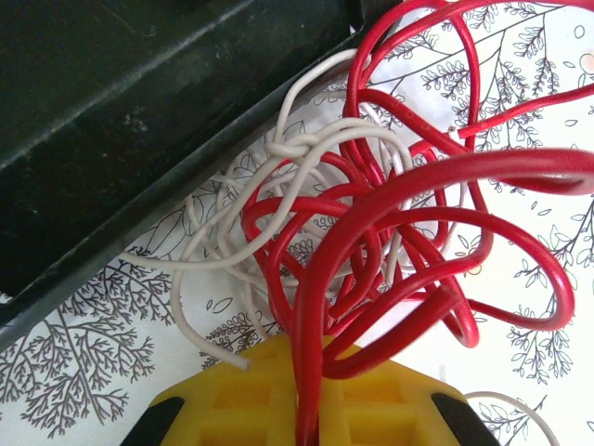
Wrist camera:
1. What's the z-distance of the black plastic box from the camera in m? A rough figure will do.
0.06 m
